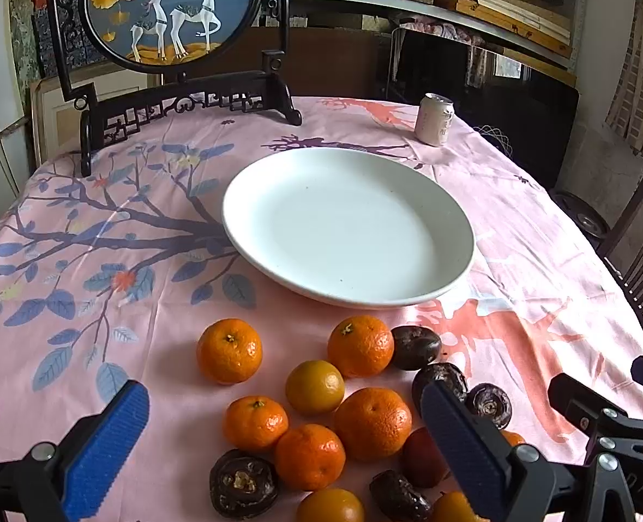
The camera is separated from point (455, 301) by 0.294 meters.
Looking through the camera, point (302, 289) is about 0.241 meters away.
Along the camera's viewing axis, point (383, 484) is 0.150 meters out.
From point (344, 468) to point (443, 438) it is 0.113 meters.
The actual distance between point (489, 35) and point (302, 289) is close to 1.583 meters.
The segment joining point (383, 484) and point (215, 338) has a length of 0.137 meters.
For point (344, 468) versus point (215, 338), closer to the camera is point (344, 468).
